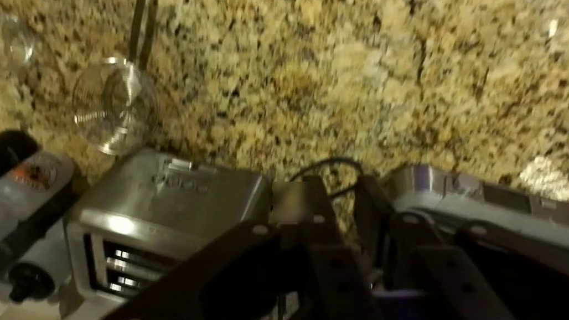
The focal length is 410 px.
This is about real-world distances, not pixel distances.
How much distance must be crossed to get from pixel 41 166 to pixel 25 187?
49 millimetres

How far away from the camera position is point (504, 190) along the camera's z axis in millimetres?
592

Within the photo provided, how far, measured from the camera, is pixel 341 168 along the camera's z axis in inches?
25.74

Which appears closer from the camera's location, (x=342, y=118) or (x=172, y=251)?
(x=172, y=251)

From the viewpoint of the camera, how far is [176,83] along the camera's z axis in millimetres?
633

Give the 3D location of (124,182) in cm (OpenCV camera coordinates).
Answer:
(-24.0, 3.5, 60.0)

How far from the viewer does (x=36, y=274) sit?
58.7 cm

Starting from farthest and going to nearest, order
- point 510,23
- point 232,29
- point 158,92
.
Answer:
point 158,92 → point 232,29 → point 510,23

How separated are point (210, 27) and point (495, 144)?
43.8 cm

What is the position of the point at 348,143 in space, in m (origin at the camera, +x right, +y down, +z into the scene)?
(0.098, -0.026, 0.630)

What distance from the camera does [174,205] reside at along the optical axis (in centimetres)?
57.6

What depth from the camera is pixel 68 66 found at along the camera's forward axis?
652 millimetres

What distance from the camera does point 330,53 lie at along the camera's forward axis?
56.8cm

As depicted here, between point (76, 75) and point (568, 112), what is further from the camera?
point (76, 75)

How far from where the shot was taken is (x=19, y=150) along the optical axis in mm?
704

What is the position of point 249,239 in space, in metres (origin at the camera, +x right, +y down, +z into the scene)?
(-0.010, 0.023, 0.114)

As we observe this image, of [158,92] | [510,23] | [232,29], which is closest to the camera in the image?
[510,23]

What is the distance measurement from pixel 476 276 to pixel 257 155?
0.58m

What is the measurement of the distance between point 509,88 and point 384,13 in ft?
0.63

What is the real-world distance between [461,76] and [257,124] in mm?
297

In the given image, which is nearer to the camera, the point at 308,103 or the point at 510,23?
the point at 510,23

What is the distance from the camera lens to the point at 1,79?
2.261 feet

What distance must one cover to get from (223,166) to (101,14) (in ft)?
0.98
